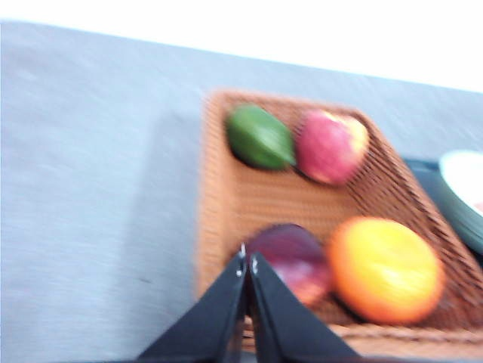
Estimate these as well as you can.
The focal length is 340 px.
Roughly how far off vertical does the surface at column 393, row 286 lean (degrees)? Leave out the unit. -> 47
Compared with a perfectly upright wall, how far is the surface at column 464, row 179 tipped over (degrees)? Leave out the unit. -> 30
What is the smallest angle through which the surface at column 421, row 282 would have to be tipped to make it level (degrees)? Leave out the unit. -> 29
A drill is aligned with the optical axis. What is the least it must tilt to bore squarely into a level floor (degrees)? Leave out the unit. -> 52
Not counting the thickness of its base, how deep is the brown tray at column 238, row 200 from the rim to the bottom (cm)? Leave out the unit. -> 5.5
